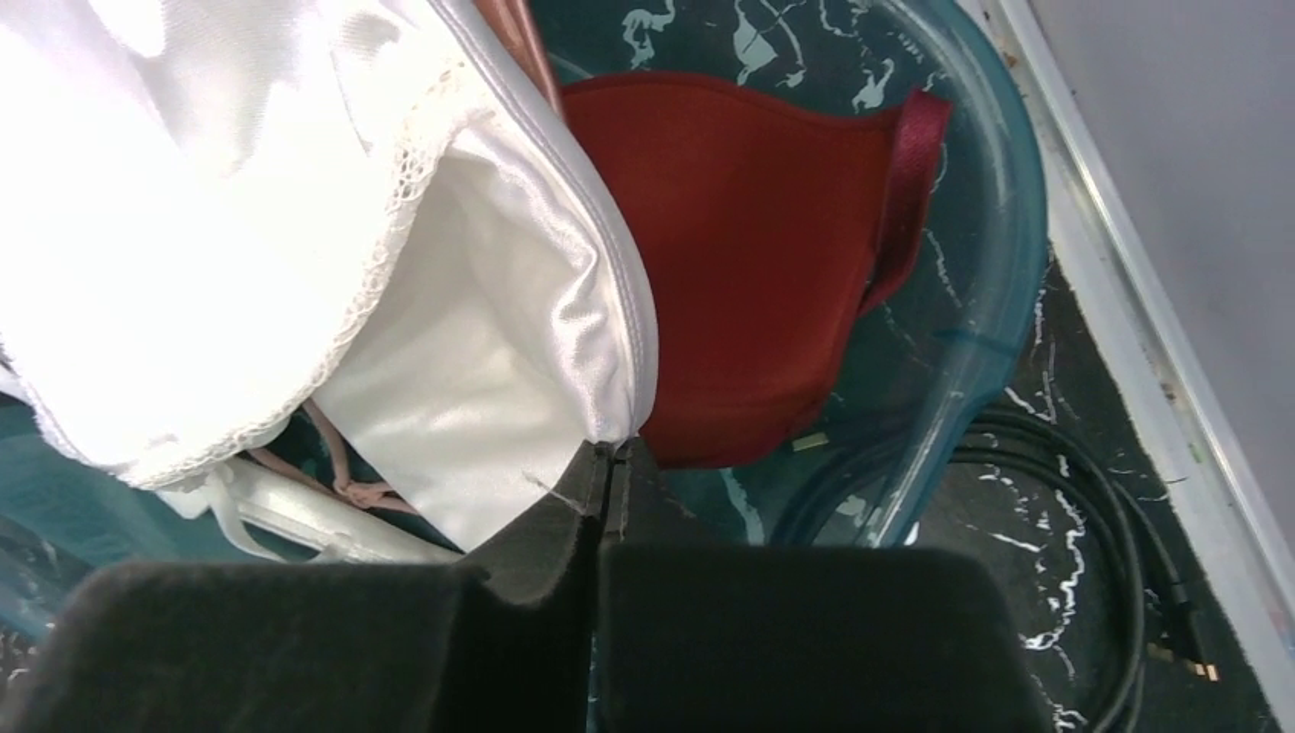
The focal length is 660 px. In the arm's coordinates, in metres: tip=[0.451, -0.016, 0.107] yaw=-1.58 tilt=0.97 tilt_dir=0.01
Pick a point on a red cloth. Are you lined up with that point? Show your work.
Red cloth: at (770, 194)
Going straight down, the gripper lands at: (628, 446)
Error right in the picture ≈ 0.046 m
Error up in the picture ≈ 0.077 m
Picture right, in the arm's axes = (cos(yaw), sin(yaw)) = (cos(-1.58), sin(-1.58)) = (-0.009, -1.000)
Picture up, in the arm's axes = (-sin(yaw), cos(yaw)) = (1.000, -0.009)
Move = error right × picture right + error up × picture up = 0.046 × (-0.009, -1.000) + 0.077 × (1.000, -0.009) = (0.077, -0.047) m
Goal = tip + move = (0.451, -0.016) + (0.077, -0.047) = (0.528, -0.063) m
Length of the move = √(0.077² + (-0.047)²) = 0.090 m
Lined up (within 0.02 m)? 0.090 ≥ 0.02, so no
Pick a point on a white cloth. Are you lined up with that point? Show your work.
White cloth: at (307, 217)
Going straight down, the gripper lands at: (628, 446)
Error right in the picture ≈ -0.061 m
Error up in the picture ≈ 0.048 m
Picture right, in the arm's axes = (cos(yaw), sin(yaw)) = (cos(-1.58), sin(-1.58)) = (-0.009, -1.000)
Picture up, in the arm's axes = (-sin(yaw), cos(yaw)) = (1.000, -0.009)
Move = error right × picture right + error up × picture up = -0.061 × (-0.009, -1.000) + 0.048 × (1.000, -0.009) = (0.049, 0.061) m
Goal = tip + move = (0.451, -0.016) + (0.049, 0.061) = (0.500, 0.045) m
Length of the move = √(0.049² + 0.061²) = 0.078 m
Lined up (within 0.02 m)? 0.078 ≥ 0.02, so no
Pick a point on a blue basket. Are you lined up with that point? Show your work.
Blue basket: at (834, 54)
Going straight down, the gripper lands at: (628, 446)
Error right in the picture ≈ 0.079 m
Error up in the picture ≈ 0.147 m
Picture right, in the arm's axes = (cos(yaw), sin(yaw)) = (cos(-1.58), sin(-1.58)) = (-0.009, -1.000)
Picture up, in the arm's axes = (-sin(yaw), cos(yaw)) = (1.000, -0.009)
Move = error right × picture right + error up × picture up = 0.079 × (-0.009, -1.000) + 0.147 × (1.000, -0.009) = (0.146, -0.080) m
Goal = tip + move = (0.451, -0.016) + (0.146, -0.080) = (0.597, -0.096) m
Length of the move = √(0.146² + (-0.080)²) = 0.166 m
Lined up (within 0.02 m)? 0.166 ≥ 0.02, so no
